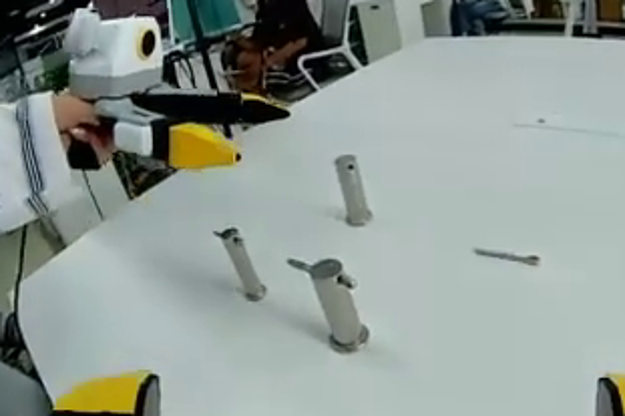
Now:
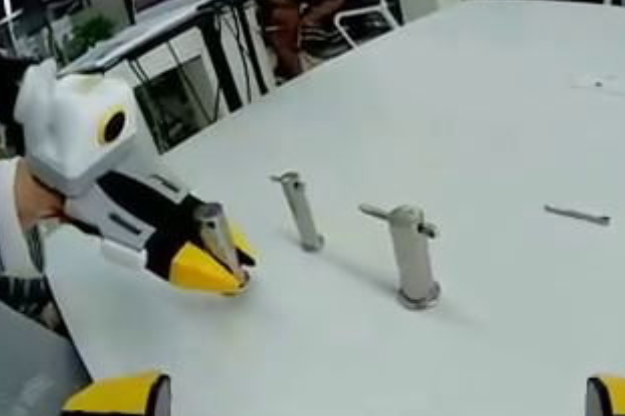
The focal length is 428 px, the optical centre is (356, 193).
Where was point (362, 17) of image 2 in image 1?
[325, 58]
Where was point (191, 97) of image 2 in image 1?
hidden
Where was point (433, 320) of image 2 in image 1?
[362, 364]
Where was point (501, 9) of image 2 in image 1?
[455, 48]
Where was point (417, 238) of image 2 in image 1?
[337, 289]
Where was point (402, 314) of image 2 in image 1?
[334, 358]
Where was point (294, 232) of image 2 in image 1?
[237, 282]
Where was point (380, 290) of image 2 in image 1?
[313, 335]
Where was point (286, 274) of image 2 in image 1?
[226, 323]
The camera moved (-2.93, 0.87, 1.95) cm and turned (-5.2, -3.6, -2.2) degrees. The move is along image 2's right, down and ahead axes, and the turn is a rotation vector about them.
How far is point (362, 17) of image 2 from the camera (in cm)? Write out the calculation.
Match in image 1: (325, 58)
Lens distortion: too large to triangulate
Depth ≈ 213.0 cm
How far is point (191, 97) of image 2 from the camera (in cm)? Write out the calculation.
Match in image 1: hidden, so can't triangulate
Depth ≈ 224.3 cm
